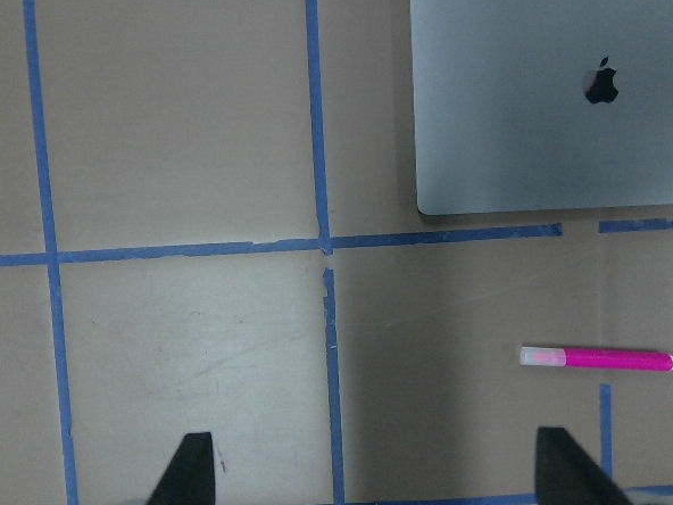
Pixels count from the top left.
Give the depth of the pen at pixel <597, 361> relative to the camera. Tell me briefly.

0.462 m from the camera.

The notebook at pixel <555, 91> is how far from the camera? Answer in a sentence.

It's roughly 0.447 m from the lens.

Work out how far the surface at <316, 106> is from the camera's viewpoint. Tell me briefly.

Somewhere near 0.453 m.

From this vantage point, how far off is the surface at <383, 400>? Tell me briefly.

Somewhere near 0.472 m.

